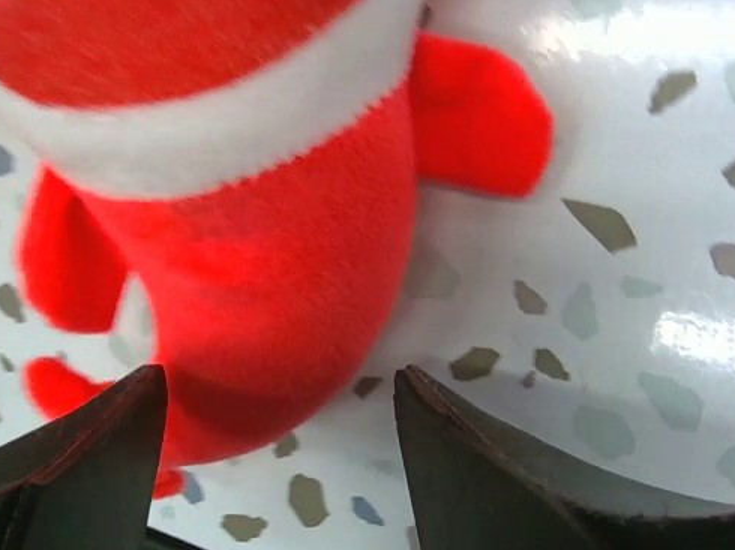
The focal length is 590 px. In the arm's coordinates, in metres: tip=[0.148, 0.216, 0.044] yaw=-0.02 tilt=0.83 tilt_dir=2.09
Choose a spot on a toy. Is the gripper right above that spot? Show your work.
Toy: at (236, 104)
Going straight down, the gripper lands at: (278, 378)
Offset right in the picture ≈ 0.014 m (measured parallel to the ground, though from here the point appears left of the landing spot)
Offset up in the picture ≈ 0.060 m
Picture right, in the arm's axes = (cos(yaw), sin(yaw)) = (cos(-0.02), sin(-0.02)) = (1.000, -0.020)
Picture up, in the arm's axes = (-sin(yaw), cos(yaw)) = (0.020, 1.000)
Move = offset right × picture right + offset up × picture up = 0.014 × (1.000, -0.020) + 0.060 × (0.020, 1.000) = (0.015, 0.060) m
New position = tip + move = (0.148, 0.216) + (0.015, 0.060) = (0.163, 0.276) m
Length of the move = √(0.015² + 0.060²) = 0.062 m
Lined up (within 0.02 m)? 0.062 ≥ 0.02, so no
